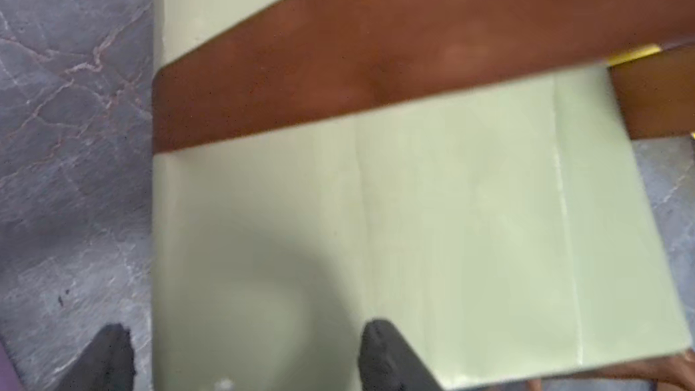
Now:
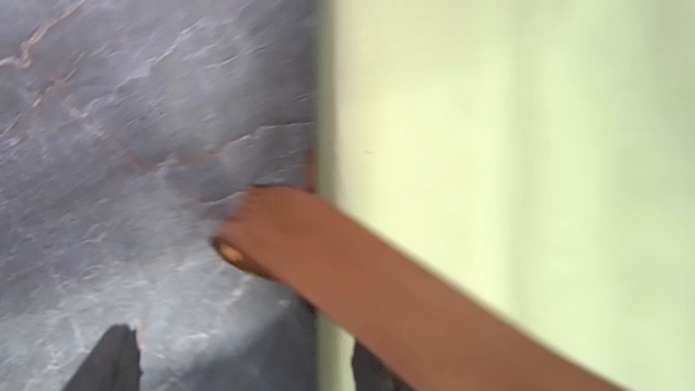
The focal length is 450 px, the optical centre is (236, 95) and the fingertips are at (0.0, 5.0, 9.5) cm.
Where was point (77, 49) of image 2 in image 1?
[144, 52]
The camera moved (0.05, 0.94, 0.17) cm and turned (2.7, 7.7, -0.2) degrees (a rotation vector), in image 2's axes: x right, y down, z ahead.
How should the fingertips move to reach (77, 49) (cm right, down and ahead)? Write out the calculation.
Same point in image 1: (144, 52)
Lens distortion: small
With the camera's turn undone = (144, 52) rotated by (-2.7, -7.7, 0.2) degrees = (79, 72)
Disparity in y = 72 - 49 = 23 px
Pixels from centre = 72 - 95 = -23 px
Depth = (focal length * move down - pixels from centre * move ahead) / disparity = (450 * 0.94 - (-23) * 0.17) / 23 = (423 - (-3.91)) / 23 = 426.91 / 23 = 18.6 cm
Right of the camera = (x - centre x) * depth / focal length = (77 - 236) * 18.6 / 450 = -6.6 cm
Down from the camera = (y - centre y) * depth / focal length = (49 - 95) * 18.6 / 450 = -1.9 cm
From the fingertips = (right, down, depth) - fingertips = (-6.6, -1.9, 18.6) - (0.0, 5.0, 9.5) = (-6.6, -6.9, 9.1) cm
If I closed now, would that point be between the fingertips? no
